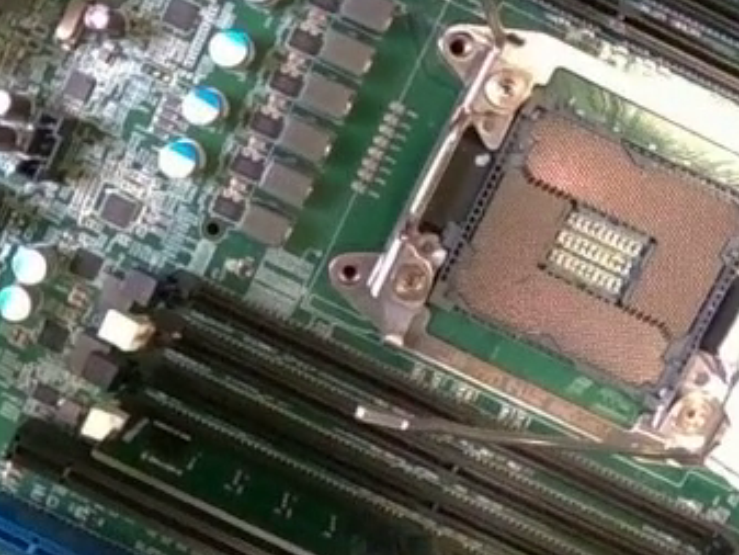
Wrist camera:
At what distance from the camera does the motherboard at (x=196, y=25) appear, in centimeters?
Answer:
approximately 19.0 centimeters
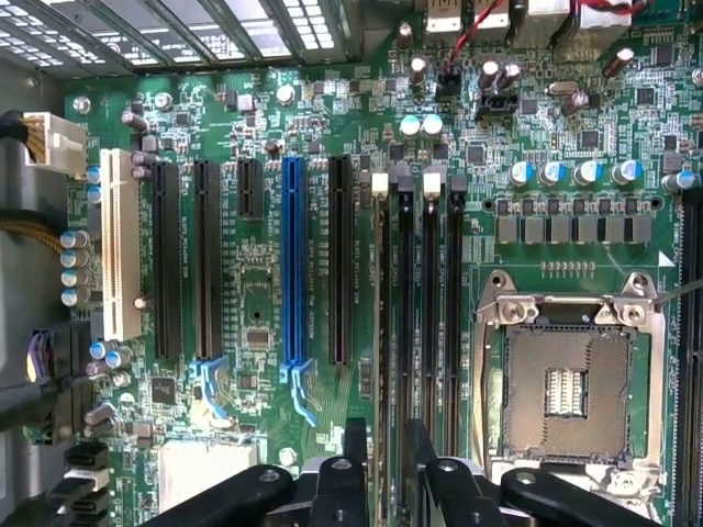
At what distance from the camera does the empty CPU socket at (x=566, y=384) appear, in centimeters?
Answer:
approximately 18.3 centimeters
